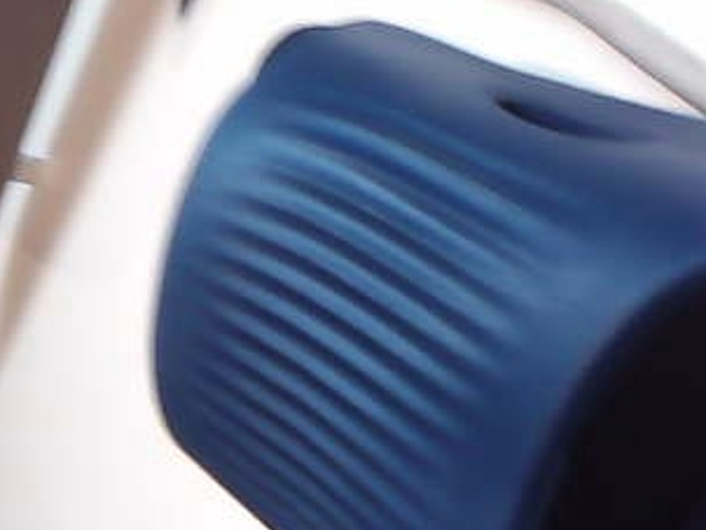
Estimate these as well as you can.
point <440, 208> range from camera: 15.4 cm
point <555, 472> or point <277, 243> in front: Point <555, 472>
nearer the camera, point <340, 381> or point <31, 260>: Point <340, 381>
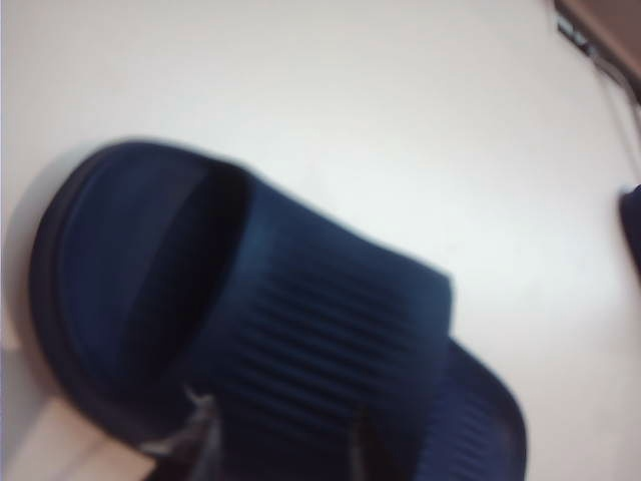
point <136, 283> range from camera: 16.2 cm
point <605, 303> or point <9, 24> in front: Point <9, 24>
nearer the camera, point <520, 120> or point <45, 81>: Point <45, 81>
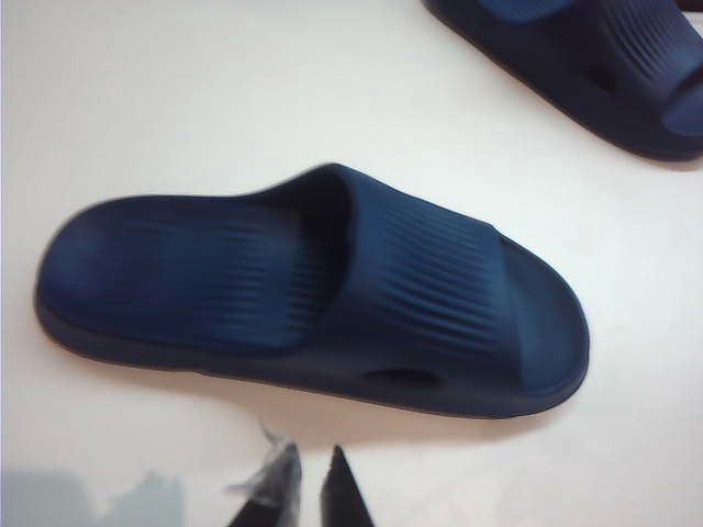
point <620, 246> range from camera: 33.0 cm
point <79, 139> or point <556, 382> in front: Point <556, 382>
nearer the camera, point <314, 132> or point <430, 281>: Point <430, 281>
